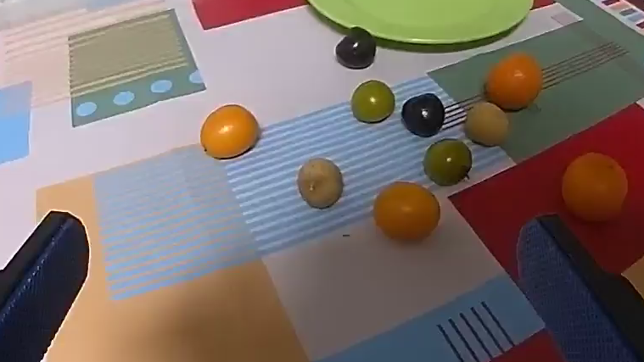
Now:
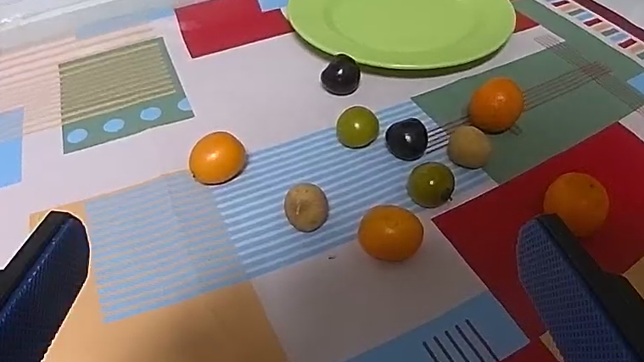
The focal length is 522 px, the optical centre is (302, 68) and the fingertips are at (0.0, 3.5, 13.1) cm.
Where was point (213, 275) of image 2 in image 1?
[224, 251]
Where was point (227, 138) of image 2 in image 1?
[240, 112]
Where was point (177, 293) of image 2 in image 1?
[187, 270]
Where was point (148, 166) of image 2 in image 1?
[159, 140]
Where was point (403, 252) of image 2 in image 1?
[419, 231]
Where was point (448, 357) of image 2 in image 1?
[463, 340]
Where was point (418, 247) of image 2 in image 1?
[435, 226]
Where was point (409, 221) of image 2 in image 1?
[425, 199]
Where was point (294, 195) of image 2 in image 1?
[308, 170]
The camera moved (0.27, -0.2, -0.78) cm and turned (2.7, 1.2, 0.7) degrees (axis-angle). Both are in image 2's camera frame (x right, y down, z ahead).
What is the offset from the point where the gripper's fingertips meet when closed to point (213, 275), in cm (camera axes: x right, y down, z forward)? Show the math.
Match in image 1: (224, 251)
Lens distortion: too large to triangulate
Depth ≈ 26.9 cm
Right of the camera ≈ -4.9 cm
Down from the camera ≈ 11.4 cm
From the fingertips = (right, down, depth) - fingertips = (-4.9, 11.4, 26.9) - (0.0, 3.5, 13.1) = (-4.9, 7.9, 13.8) cm
Would closing now pinch that exact spot? no
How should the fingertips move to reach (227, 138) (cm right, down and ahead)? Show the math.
Match in image 1: (240, 112)
Lens distortion: small
With the camera's turn undone = (240, 112) rotated by (-2.7, -1.2, -0.7) degrees = (229, 138)
Parallax in x = 229 - 227 = 2 px, too small to triangulate
Depth ≈ 32.7 cm
Right of the camera ≈ -4.8 cm
Down from the camera ≈ 4.5 cm
From the fingertips = (right, down, depth) - fingertips = (-4.8, 4.5, 32.7) - (0.0, 3.5, 13.1) = (-4.8, 1.0, 19.6) cm
Would closing now pinch that exact spot? no
